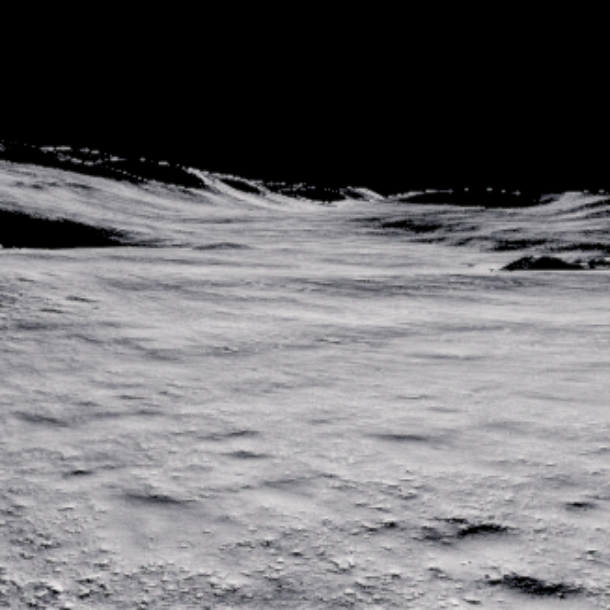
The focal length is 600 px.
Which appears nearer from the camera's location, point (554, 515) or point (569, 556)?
point (569, 556)

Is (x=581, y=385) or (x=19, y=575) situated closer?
(x=19, y=575)

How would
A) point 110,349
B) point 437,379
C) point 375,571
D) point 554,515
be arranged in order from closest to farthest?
point 375,571 → point 554,515 → point 437,379 → point 110,349

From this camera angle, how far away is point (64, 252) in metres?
76.1

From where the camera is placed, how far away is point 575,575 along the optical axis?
5.20 metres

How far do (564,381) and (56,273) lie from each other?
26.8m

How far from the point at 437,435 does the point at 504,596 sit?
442 centimetres

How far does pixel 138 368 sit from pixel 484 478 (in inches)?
350

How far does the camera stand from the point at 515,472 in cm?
770

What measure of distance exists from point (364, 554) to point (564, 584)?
63.5 inches

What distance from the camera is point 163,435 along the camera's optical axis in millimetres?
8948

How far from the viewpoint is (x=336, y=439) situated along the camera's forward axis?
8927 millimetres

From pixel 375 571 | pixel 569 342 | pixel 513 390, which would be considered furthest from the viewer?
pixel 569 342

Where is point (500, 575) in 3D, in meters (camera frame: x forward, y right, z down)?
(5.14, 1.67, 2.34)

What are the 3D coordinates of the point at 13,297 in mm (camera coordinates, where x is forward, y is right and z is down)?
(23640, -12077, -343)

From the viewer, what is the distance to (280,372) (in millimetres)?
14028

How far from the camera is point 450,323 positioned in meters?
24.6

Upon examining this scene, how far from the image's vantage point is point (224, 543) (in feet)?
18.0

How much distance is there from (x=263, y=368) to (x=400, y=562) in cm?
934

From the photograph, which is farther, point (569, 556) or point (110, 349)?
point (110, 349)

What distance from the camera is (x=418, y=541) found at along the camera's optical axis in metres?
5.71

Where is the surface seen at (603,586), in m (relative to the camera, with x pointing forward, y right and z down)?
(5.04, 2.42, 2.34)

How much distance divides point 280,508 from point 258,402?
16.3 feet
